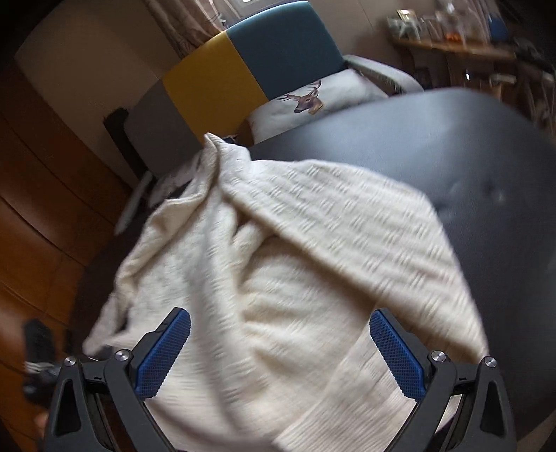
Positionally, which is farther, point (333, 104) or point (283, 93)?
point (283, 93)

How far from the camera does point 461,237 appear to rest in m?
0.178

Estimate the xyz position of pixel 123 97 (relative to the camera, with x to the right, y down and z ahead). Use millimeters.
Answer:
(-881, -763, 851)

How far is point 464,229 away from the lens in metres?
0.181

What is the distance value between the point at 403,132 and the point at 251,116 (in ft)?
2.298

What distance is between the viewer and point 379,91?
58.9 cm

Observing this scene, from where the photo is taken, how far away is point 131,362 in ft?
0.185

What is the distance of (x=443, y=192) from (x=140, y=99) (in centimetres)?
120.6

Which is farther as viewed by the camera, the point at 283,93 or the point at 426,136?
the point at 283,93

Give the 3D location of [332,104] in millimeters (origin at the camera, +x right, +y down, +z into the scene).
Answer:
(180, -412, 638)

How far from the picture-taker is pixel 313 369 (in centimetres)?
16.9

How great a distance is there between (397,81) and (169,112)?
93.1cm

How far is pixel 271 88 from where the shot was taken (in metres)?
0.777

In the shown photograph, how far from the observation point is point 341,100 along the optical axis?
2.061 ft

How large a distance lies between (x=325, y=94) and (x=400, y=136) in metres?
0.472

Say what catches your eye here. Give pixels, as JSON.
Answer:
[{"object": "cream knit sweater", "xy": [280, 265]}, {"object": "dark bench", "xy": [473, 146]}]

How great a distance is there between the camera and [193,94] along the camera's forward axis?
2.566 ft

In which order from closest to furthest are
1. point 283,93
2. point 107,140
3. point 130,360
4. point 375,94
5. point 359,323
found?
point 130,360, point 359,323, point 375,94, point 283,93, point 107,140
